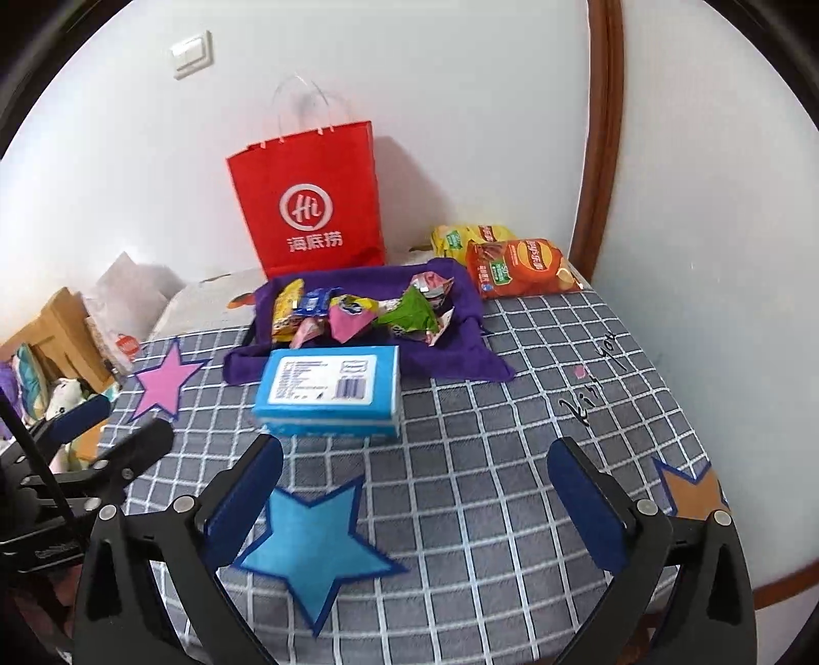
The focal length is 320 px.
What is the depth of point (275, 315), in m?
0.413
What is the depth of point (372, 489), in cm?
29.3
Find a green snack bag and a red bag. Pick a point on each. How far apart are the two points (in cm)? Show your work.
Green snack bag: at (413, 315), depth ≈ 39.4 cm
Red bag: at (308, 187), depth ≈ 41.9 cm
Offset across the image ≈ 26.0 cm
Depth offset = 41.9 - 39.4 = 2.5 cm
Total distance = sqrt(offset across the image^2 + depth offset^2) = sqrt(26.0^2 + 2.5^2) = 26.1 cm
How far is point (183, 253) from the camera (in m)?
0.561
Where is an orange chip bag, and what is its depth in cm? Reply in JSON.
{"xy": [530, 266], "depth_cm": 48.4}
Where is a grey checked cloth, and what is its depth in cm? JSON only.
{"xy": [501, 582], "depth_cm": 21.8}
